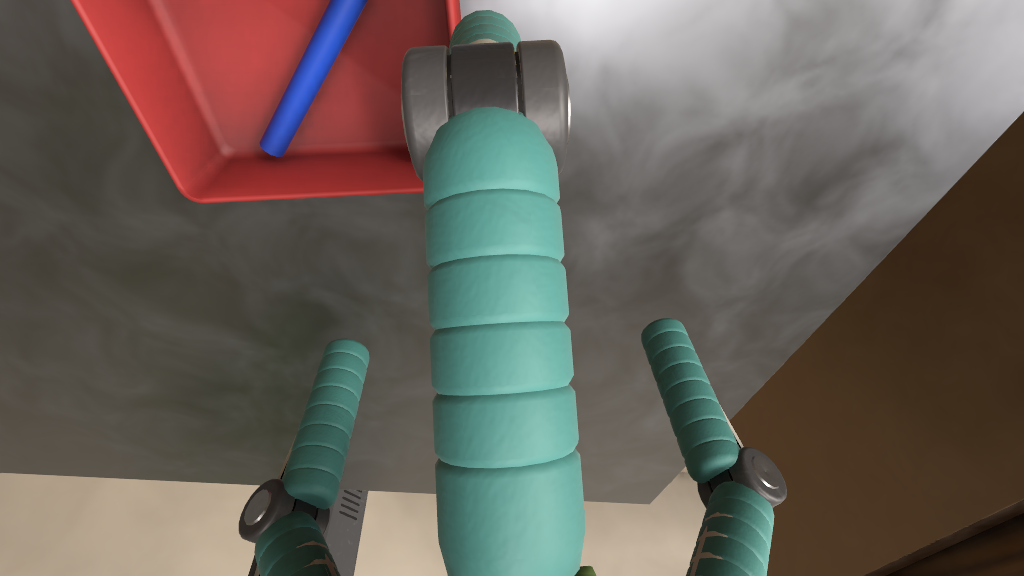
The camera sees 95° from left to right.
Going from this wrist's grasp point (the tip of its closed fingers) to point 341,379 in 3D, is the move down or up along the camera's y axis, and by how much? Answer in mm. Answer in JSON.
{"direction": "down", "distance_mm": 31}

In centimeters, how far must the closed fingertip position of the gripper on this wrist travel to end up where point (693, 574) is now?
8.2

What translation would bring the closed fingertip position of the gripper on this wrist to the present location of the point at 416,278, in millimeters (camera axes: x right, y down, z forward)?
(-59, -1, 179)

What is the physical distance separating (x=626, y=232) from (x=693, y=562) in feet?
0.726

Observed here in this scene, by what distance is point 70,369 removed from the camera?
0.355 m

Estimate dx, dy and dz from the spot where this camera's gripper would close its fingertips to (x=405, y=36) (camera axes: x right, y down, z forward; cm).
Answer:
(-4.4, -10.7, 7.9)

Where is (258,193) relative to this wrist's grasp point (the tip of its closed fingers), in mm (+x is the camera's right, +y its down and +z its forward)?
(-112, -38, 84)

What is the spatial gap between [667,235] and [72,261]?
36.5cm

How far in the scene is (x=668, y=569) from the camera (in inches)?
79.26

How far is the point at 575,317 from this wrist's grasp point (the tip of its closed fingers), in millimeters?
220

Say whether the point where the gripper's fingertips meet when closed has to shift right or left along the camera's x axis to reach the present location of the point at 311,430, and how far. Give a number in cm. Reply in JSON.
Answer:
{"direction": "left", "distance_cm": 4.9}

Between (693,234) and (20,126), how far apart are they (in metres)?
0.364

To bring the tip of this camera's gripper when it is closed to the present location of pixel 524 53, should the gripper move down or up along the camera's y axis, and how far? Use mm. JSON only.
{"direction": "up", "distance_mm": 18}

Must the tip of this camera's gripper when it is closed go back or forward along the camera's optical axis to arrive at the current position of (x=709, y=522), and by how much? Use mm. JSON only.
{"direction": "back", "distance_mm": 29}

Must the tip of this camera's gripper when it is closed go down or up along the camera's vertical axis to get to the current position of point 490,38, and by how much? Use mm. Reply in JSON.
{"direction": "up", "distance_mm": 33}

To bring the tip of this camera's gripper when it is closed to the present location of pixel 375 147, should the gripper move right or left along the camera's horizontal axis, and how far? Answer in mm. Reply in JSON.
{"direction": "left", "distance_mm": 67}

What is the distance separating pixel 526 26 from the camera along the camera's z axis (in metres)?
0.215

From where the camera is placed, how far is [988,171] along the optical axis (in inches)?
24.51

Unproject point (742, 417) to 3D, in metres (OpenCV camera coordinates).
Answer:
(0.491, 0.276, 1.013)

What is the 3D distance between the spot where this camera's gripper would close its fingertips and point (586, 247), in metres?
0.178
